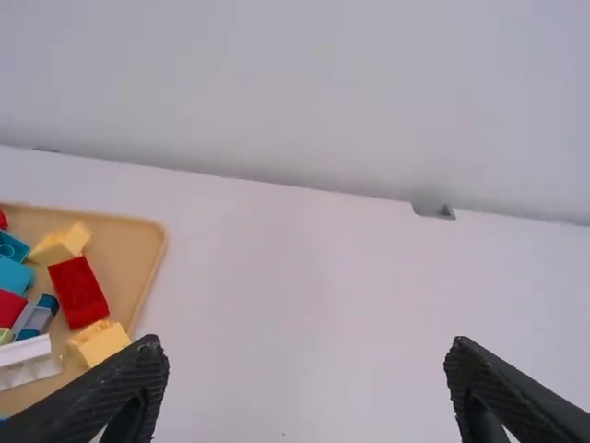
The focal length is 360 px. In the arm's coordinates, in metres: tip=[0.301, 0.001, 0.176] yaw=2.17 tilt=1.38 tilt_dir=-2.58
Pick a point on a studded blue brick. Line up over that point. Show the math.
Studded blue brick: pixel (17, 277)
Where the gripper would land: below the picture
Gap right in the picture: about -0.228 m
Gap up in the picture: about 0.169 m
Picture right, in the arm's axes = (cos(yaw), sin(yaw)) = (cos(2.17), sin(2.17)) = (-0.564, 0.826)
Picture up, in the arm's axes = (-sin(yaw), cos(yaw)) = (-0.826, -0.564)
Move = gap right * picture right + gap up * picture up = -0.228 * (-0.564, 0.826) + 0.169 * (-0.826, -0.564) = (-0.011, -0.284) m
Target = tip + move = (0.301, 0.001) + (-0.011, -0.284) = (0.290, -0.283) m
Length of the move = sqrt((-0.011)^2 + (-0.284)^2) = 0.284 m
Lined up already (within 0.02 m)? 0.284 >= 0.02, so no
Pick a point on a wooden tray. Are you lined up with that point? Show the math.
Wooden tray: pixel (123, 251)
Where the gripper would land: below the picture
Gap right in the picture: about -0.163 m
Gap up in the picture: about 0.233 m
Picture right, in the arm's axes = (cos(yaw), sin(yaw)) = (cos(2.17), sin(2.17)) = (-0.564, 0.826)
Picture up, in the arm's axes = (-sin(yaw), cos(yaw)) = (-0.826, -0.564)
Move = gap right * picture right + gap up * picture up = -0.163 * (-0.564, 0.826) + 0.233 * (-0.826, -0.564) = (-0.101, -0.266) m
Target = tip + move = (0.301, 0.001) + (-0.101, -0.266) = (0.200, -0.265) m
Length of the move = sqrt((-0.101)^2 + (-0.266)^2) = 0.285 m
Lined up (within 0.02 m)? 0.285 >= 0.02, so no
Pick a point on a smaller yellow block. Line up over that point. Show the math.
Smaller yellow block: pixel (103, 339)
Where the gripper would land: below the picture
Gap right in the picture: about -0.127 m
Gap up in the picture: about 0.108 m
Picture right, in the arm's axes = (cos(yaw), sin(yaw)) = (cos(2.17), sin(2.17)) = (-0.564, 0.826)
Picture up, in the arm's axes = (-sin(yaw), cos(yaw)) = (-0.826, -0.564)
Move = gap right * picture right + gap up * picture up = -0.127 * (-0.564, 0.826) + 0.108 * (-0.826, -0.564) = (-0.018, -0.166) m
Target = tip + move = (0.301, 0.001) + (-0.018, -0.166) = (0.283, -0.165) m
Length of the move = sqrt((-0.018)^2 + (-0.166)^2) = 0.167 m
Lined up already (within 0.02 m)? 0.167 >= 0.02, so no
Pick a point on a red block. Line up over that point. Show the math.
Red block: pixel (83, 300)
Where the gripper would land: below the picture
Gap right in the picture: about -0.163 m
Gap up in the picture: about 0.151 m
Picture right, in the arm's axes = (cos(yaw), sin(yaw)) = (cos(2.17), sin(2.17)) = (-0.564, 0.826)
Picture up, in the arm's axes = (-sin(yaw), cos(yaw)) = (-0.826, -0.564)
Move = gap right * picture right + gap up * picture up = -0.163 * (-0.564, 0.826) + 0.151 * (-0.826, -0.564) = (-0.033, -0.220) m
Target = tip + move = (0.301, 0.001) + (-0.033, -0.220) = (0.268, -0.219) m
Length of the move = sqrt((-0.033)^2 + (-0.220)^2) = 0.222 m
Lined up already (within 0.02 m)? 0.222 >= 0.02, so no
